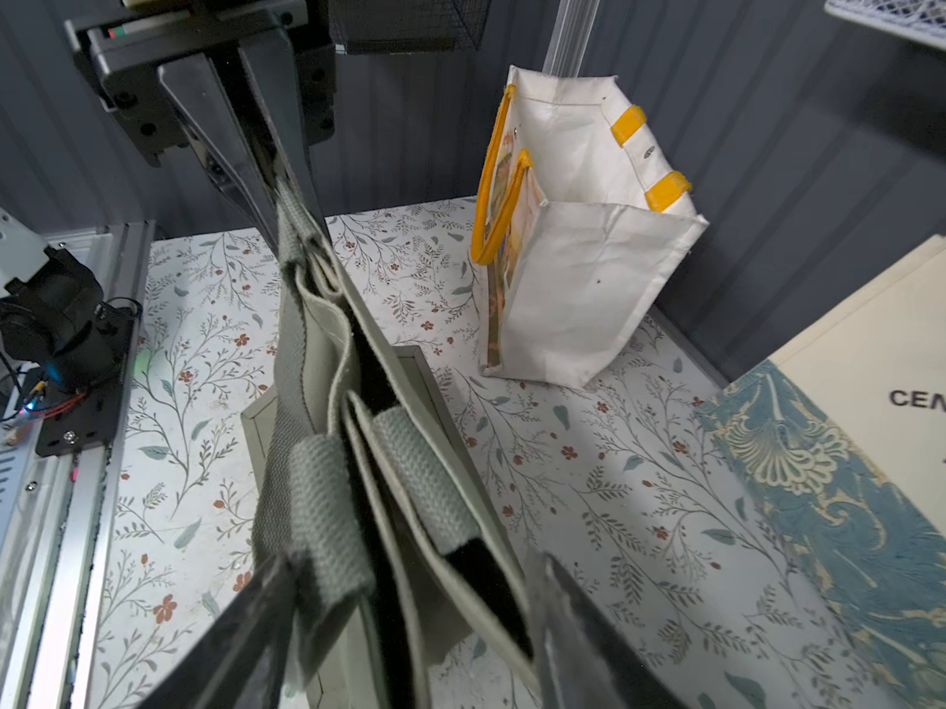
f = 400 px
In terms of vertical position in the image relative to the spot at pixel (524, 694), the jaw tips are further up.
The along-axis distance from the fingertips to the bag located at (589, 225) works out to 30.2 centimeters.
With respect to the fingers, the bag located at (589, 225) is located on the right.
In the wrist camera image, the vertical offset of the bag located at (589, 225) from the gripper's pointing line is 2.1 centimeters up.
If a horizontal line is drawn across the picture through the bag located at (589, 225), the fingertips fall below it.
